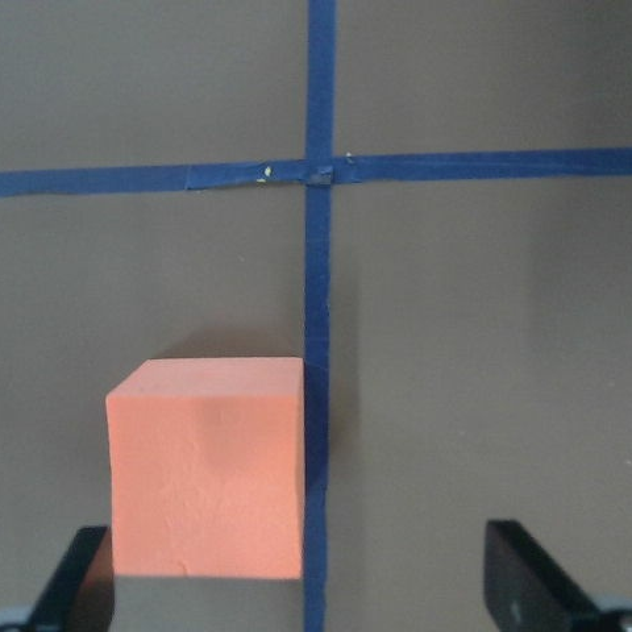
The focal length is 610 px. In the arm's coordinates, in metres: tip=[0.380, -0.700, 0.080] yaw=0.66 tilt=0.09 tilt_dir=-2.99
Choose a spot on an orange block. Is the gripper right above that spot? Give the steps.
Orange block: pixel (208, 466)
Going straight down, the gripper lands at: (295, 502)
Offset right in the image ≈ -0.026 m
Offset up in the image ≈ 0.011 m
Image right, in the arm's axes = (cos(yaw), sin(yaw)) = (cos(0.66), sin(0.66)) = (0.790, 0.613)
Image up, in the arm's axes = (-sin(yaw), cos(yaw)) = (-0.613, 0.790)
Move = offset right · image right + offset up · image up = -0.026 · (0.790, 0.613) + 0.011 · (-0.613, 0.790) = (-0.027, -0.007) m
Goal = tip + move = (0.380, -0.700) + (-0.027, -0.007) = (0.353, -0.707) m
Distance to move = √((-0.027)² + (-0.007)²) = 0.028 m
Lined up (within 0.02 m)? 0.028 ≥ 0.02, so no
